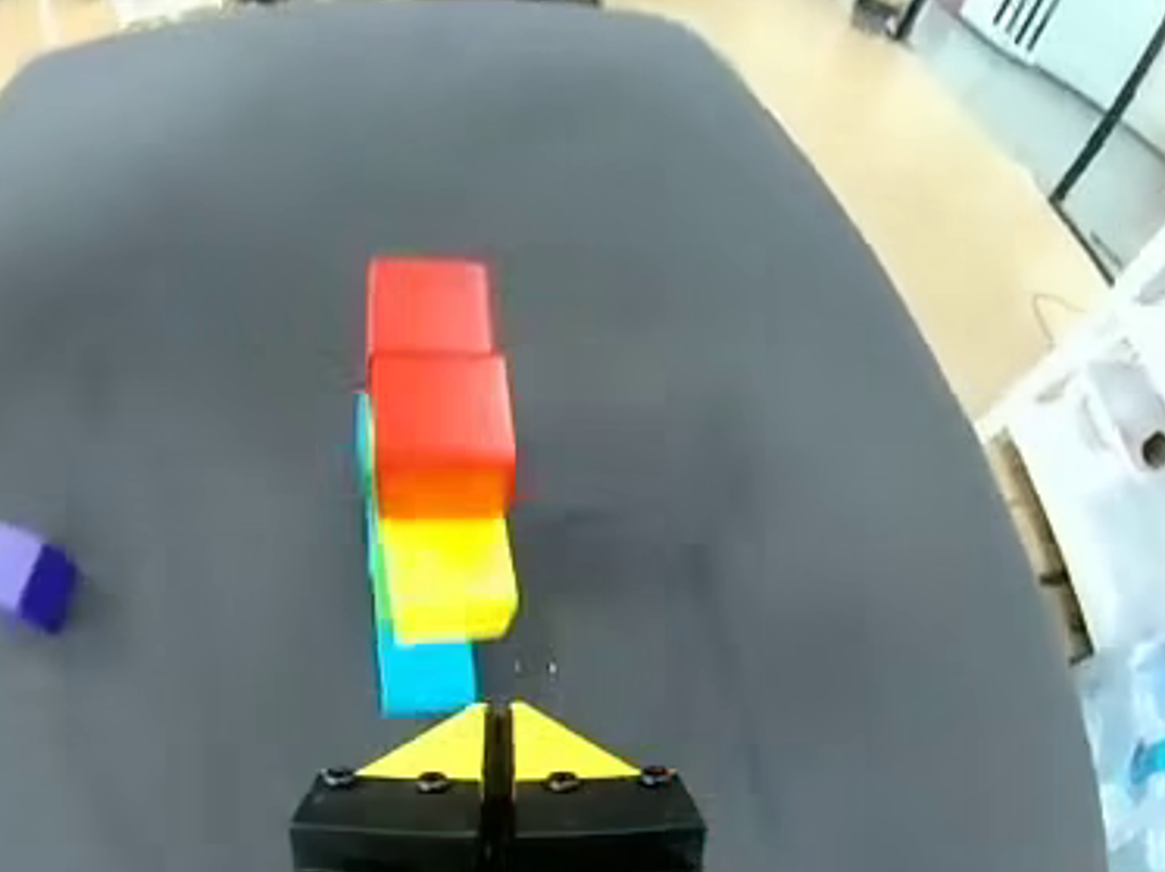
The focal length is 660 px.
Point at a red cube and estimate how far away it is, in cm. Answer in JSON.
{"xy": [445, 445], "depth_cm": 13.6}
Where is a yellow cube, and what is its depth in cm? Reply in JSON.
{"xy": [451, 579], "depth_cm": 15.2}
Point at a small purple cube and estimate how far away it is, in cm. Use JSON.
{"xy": [26, 579], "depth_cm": 18.5}
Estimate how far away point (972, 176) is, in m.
2.27
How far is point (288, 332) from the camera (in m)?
0.29
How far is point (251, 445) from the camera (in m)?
0.26
